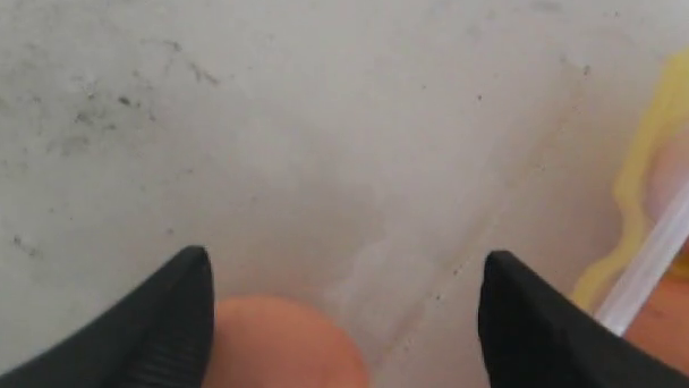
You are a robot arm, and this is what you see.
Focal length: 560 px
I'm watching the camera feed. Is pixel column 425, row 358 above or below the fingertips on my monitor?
below
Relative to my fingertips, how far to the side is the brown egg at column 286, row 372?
14 mm left
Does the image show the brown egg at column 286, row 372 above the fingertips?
no
